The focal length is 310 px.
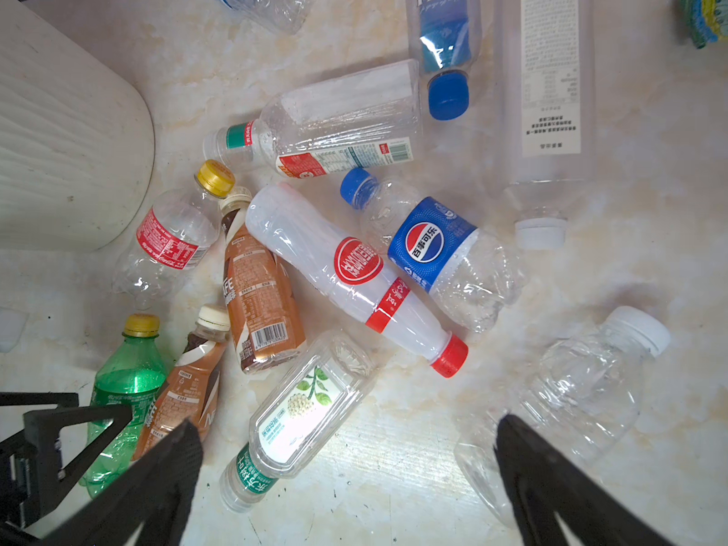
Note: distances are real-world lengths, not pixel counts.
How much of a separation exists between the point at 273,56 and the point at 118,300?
0.326 metres

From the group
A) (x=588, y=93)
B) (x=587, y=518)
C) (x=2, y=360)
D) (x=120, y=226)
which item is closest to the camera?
(x=587, y=518)

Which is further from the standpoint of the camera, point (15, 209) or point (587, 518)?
point (15, 209)

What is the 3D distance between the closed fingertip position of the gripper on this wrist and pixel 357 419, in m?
0.203

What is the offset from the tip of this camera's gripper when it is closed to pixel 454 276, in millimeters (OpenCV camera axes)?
(68, -45, 117)

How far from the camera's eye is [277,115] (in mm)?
256

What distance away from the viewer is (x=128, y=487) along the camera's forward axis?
0.221 feet

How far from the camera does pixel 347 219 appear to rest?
29.5 cm

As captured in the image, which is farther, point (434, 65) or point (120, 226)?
point (120, 226)

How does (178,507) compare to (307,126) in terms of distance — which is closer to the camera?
(178,507)

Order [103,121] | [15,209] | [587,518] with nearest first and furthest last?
[587,518]
[15,209]
[103,121]

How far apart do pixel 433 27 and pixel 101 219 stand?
0.380 metres

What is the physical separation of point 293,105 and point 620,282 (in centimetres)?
28.8

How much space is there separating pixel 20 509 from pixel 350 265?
11.05 inches

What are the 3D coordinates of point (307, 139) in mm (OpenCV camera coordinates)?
(-47, -103, 245)

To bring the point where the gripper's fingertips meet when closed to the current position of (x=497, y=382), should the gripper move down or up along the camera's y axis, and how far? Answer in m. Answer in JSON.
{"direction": "down", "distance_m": 0.036}

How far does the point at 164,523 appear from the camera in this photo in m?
0.080

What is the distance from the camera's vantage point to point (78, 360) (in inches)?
14.60

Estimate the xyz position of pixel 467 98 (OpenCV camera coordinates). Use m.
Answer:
(0.081, -0.128, 0.238)

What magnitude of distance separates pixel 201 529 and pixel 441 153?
42.7 centimetres

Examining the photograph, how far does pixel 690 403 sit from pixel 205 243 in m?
0.401

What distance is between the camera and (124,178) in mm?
323

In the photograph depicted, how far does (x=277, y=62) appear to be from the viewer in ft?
1.040

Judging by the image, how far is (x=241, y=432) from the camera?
31.4 centimetres

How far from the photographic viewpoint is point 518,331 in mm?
255

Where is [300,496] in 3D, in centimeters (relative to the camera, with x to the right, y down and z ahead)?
(-6.1, 19.7, 29.5)

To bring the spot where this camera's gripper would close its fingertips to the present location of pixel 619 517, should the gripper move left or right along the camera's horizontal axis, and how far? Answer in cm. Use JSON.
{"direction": "right", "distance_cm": 5.4}
